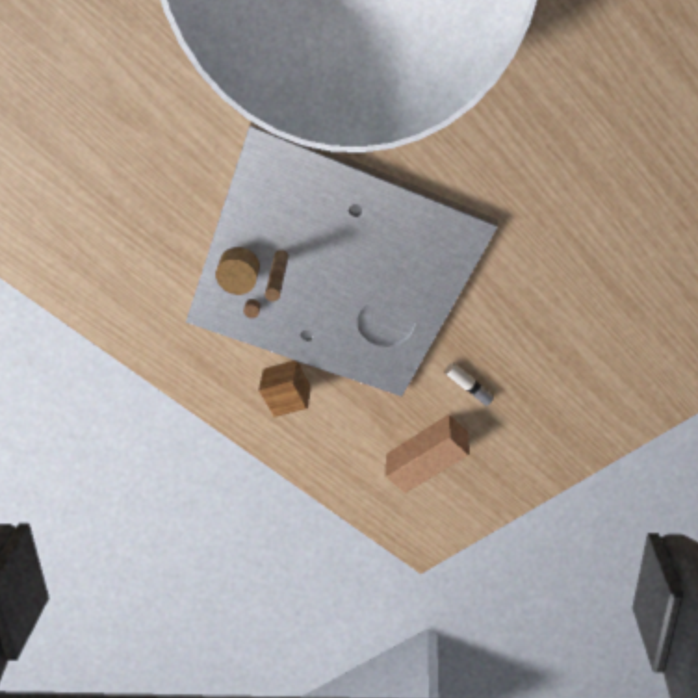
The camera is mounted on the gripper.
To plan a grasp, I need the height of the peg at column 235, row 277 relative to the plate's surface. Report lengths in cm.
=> 1.6 centimetres.
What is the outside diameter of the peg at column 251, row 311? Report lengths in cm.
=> 1.1 centimetres.
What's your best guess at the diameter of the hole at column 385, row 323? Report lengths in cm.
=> 4.1 centimetres.
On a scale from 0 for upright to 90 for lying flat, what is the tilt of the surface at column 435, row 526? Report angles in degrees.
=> 90°.
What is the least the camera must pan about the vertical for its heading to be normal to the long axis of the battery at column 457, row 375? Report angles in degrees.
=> 42°.
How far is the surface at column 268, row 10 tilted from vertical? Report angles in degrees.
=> 50°.
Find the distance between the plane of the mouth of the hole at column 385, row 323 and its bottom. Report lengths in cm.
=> 0.4 centimetres.
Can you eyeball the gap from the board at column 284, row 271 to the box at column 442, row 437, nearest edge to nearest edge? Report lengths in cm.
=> 4.3 centimetres.
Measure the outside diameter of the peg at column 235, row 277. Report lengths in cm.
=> 2.7 centimetres.
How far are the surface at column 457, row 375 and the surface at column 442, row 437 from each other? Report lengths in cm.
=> 5.2 centimetres.
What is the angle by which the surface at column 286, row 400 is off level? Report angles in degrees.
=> 0°.
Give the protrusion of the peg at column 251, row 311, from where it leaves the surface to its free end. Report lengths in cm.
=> 0.8 centimetres.
